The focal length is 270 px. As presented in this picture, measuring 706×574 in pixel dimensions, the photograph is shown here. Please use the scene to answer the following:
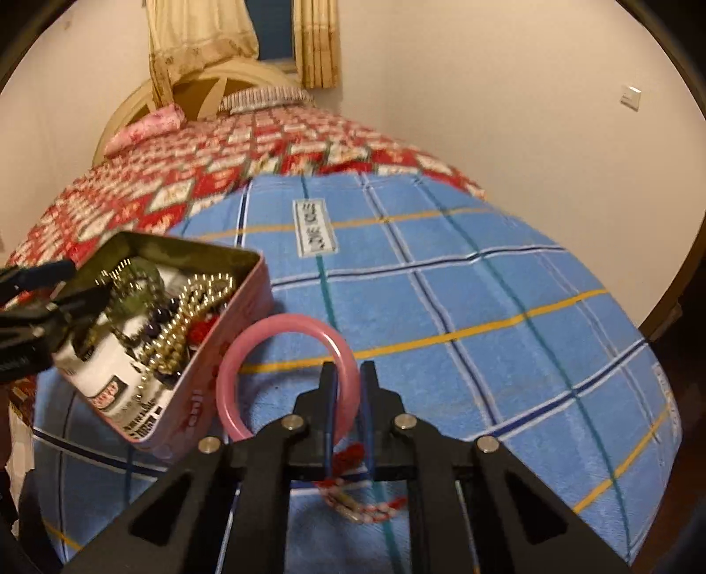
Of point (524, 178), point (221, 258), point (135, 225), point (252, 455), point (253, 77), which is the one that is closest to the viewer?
point (252, 455)

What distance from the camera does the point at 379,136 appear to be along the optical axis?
66.3cm

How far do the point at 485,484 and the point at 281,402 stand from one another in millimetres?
129

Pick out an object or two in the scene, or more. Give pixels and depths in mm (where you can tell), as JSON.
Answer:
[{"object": "open pink tin", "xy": [238, 326], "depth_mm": 154}, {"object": "pink bangle", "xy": [230, 389]}, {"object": "white label", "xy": [313, 227], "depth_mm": 274}, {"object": "blue plaid cloth", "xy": [485, 309], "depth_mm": 197}]

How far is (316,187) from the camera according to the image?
322 mm

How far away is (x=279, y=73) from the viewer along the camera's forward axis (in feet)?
4.797

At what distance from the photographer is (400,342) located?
18.1cm

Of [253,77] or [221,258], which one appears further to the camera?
[253,77]

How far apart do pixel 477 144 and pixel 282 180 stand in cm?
138.6

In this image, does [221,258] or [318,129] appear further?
[318,129]

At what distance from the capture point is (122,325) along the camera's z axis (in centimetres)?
17.9

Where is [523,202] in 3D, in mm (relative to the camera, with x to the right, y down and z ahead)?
(878, -485, 1048)

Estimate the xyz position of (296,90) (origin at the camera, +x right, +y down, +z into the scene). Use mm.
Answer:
(-329, -1452, 1427)

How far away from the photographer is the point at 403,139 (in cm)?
184.2

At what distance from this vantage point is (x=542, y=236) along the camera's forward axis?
0.266m

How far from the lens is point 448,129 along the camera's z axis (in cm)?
133.9

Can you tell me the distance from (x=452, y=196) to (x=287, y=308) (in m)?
0.258

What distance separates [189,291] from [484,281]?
24.6 cm
